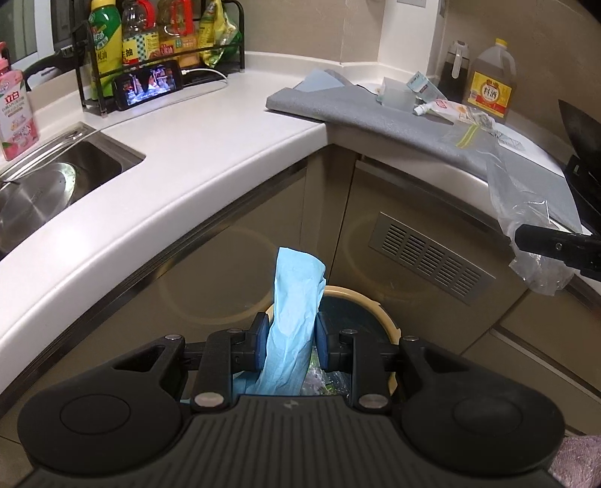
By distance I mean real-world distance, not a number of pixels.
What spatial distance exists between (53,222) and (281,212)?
0.311 m

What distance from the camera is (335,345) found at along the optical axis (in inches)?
4.00

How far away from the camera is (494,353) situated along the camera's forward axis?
0.442m

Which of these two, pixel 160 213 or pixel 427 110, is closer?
pixel 160 213

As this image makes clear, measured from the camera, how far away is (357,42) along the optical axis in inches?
20.82

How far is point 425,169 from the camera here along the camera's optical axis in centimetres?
34.0

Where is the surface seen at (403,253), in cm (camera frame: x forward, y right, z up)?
(47.4, 19.7, -0.2)

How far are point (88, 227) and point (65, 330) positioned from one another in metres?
0.098

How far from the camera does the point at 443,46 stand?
594 mm

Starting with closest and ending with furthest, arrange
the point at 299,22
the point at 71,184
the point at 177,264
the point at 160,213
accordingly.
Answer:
1. the point at 160,213
2. the point at 177,264
3. the point at 71,184
4. the point at 299,22

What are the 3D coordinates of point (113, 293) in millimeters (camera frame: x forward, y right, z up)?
(219, -166, -39)

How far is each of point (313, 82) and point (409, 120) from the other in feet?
0.731

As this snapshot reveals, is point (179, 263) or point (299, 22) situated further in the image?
point (299, 22)

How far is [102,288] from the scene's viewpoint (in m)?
0.198

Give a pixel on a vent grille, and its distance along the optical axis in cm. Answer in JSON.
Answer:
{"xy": [428, 259], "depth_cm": 44.3}

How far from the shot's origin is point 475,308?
424mm

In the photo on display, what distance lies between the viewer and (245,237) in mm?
366

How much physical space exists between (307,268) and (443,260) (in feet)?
1.143
